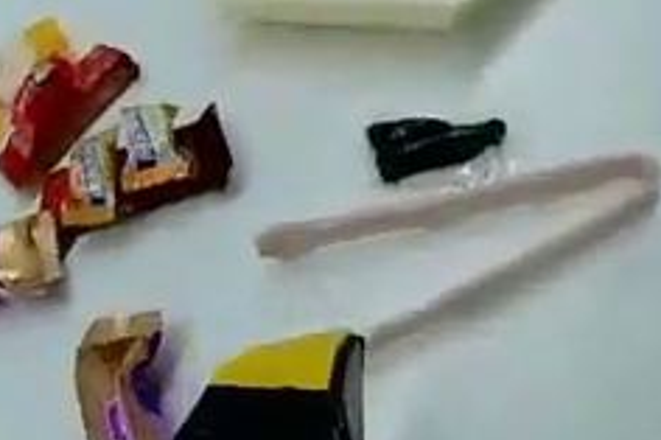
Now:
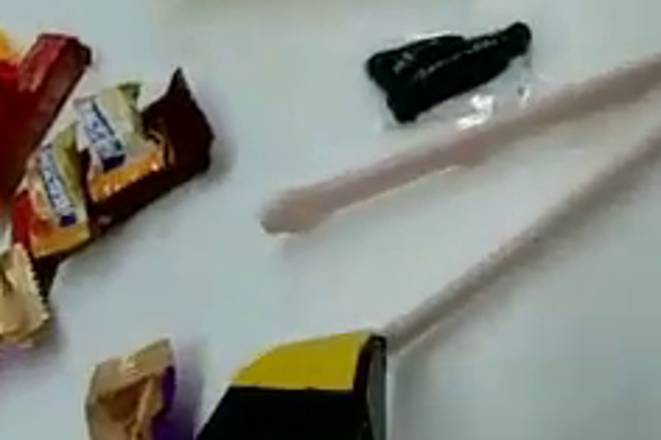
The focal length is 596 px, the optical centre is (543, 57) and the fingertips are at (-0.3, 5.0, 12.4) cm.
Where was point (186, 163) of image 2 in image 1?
[205, 179]
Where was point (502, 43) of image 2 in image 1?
[479, 134]
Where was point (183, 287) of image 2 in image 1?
[183, 277]
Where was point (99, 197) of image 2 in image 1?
[128, 189]
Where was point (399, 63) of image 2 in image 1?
[393, 133]
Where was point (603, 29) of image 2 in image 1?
[570, 131]
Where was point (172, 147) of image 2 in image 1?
[196, 163]
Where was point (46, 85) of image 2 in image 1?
[96, 88]
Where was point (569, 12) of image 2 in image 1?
[545, 114]
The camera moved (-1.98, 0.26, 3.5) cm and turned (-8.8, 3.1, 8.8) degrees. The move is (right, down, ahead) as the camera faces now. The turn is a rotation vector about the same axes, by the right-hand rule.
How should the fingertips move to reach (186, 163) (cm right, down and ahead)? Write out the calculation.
Match in image 1: (205, 179)
Lens distortion: too large to triangulate
Depth: about 15.5 cm
Right of the camera: about -10.8 cm
Down from the camera: about 3.2 cm
Offset = (right, down, depth) - fingertips = (-10.8, 3.2, 15.5) - (-0.3, 5.0, 12.4) = (-10.5, -1.8, 3.1) cm
Between the fingers? no
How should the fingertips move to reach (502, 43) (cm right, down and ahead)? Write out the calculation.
Match in image 1: (479, 134)
Lens distortion: small
With the camera's turn undone = (479, 134) rotated by (8.8, -3.1, -8.8) degrees = (453, 54)
Shift in x = 453 - 502 = -49 px
Pixels from centre = 453 - 543 = -90 px
Depth = (focal length * move right - pixels from centre * move ahead) / shift = (596 * (-1.98) - (-90) * 3.5) / (-49) = (-1180.08 - (-315)) / (-49) = -865.08 / (-49) = 17.7 cm
Right of the camera = (x - centre x) * depth / focal length = (502 - 543) * 17.7 / 596 = -1.2 cm
Down from the camera = (y - centre y) * depth / focal length = (43 - 57) * 17.7 / 596 = -0.4 cm
Offset = (right, down, depth) - fingertips = (-1.2, -0.4, 17.7) - (-0.3, 5.0, 12.4) = (-0.9, -5.4, 5.3) cm
Between the fingers? no
